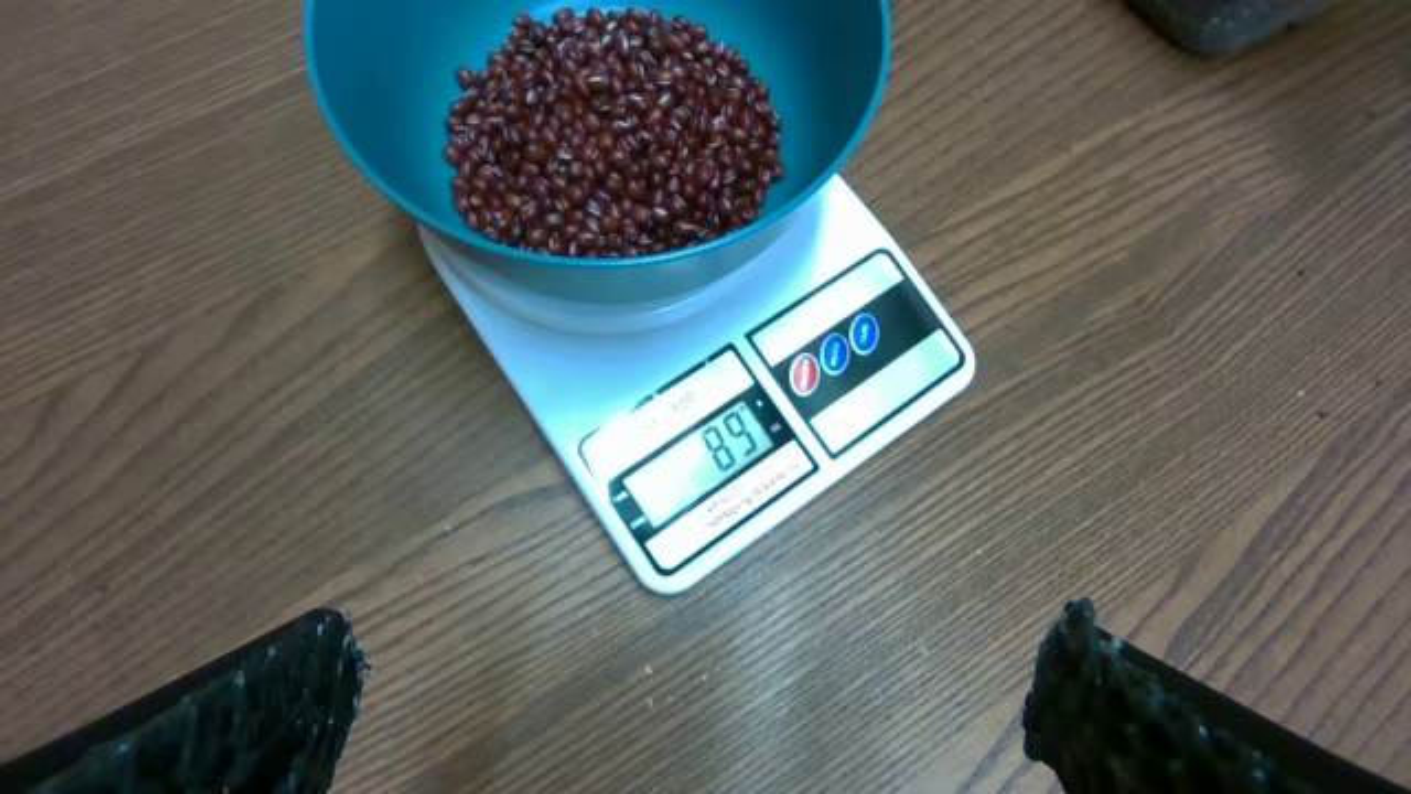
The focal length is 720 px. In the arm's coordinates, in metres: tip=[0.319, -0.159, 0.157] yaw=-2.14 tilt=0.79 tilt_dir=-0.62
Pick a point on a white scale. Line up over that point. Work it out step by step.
White scale: pixel (713, 398)
Where the gripper would land: (679, 648)
Offset right in the image ~ 0.009 m
Offset up in the image ~ 0.086 m
Image right, in the arm's axes = (cos(yaw), sin(yaw)) = (cos(-2.14), sin(-2.14)) = (-0.539, -0.842)
Image up, in the arm's axes = (-sin(yaw), cos(yaw)) = (0.842, -0.539)
Move = offset right * image right + offset up * image up = 0.009 * (-0.539, -0.842) + 0.086 * (0.842, -0.539) = (0.068, -0.054) m
New position = tip + move = (0.319, -0.159) + (0.068, -0.054) = (0.387, -0.213) m
Length of the move = sqrt(0.068**2 + (-0.054)**2) = 0.087 m
Lined up before the move (within 0.02 m)? 0.087 >= 0.02, so no
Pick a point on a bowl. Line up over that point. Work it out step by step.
Bowl: pixel (389, 47)
Where the gripper would land: (679, 648)
Offset right in the image ~ -0.099 m
Offset up in the image ~ 0.181 m
Image right, in the arm's axes = (cos(yaw), sin(yaw)) = (cos(-2.14), sin(-2.14)) = (-0.539, -0.842)
Image up, in the arm's axes = (-sin(yaw), cos(yaw)) = (0.842, -0.539)
Move = offset right * image right + offset up * image up = -0.099 * (-0.539, -0.842) + 0.181 * (0.842, -0.539) = (0.206, -0.014) m
New position = tip + move = (0.319, -0.159) + (0.206, -0.014) = (0.525, -0.173) m
Length of the move = sqrt(0.206**2 + (-0.014)**2) = 0.206 m
Lined up before the move (within 0.02 m)? 0.206 >= 0.02, so no
